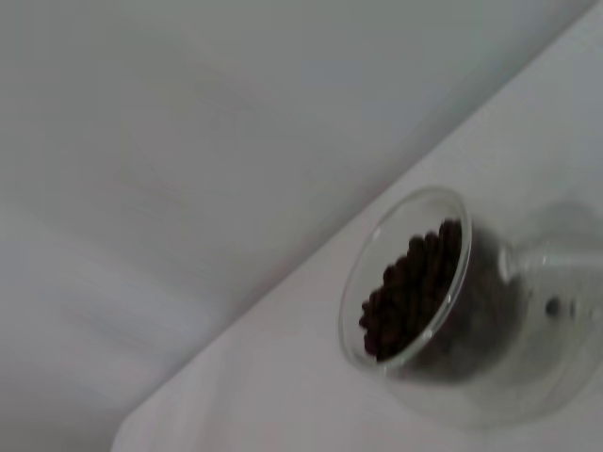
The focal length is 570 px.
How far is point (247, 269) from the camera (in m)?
0.60
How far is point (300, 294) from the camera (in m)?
0.54
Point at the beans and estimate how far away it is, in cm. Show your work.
Position in the image: (415, 287)
Edge pixels: (369, 354), (455, 221)
Apparent span = √((455 - 369)² + (354 - 221)²) = 158 px
True span ≈ 6.8 cm
Distance from the camera = focal length × true span / apparent span = 570 × 6.8 / 158 = 24.5 cm
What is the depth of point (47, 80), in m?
0.44
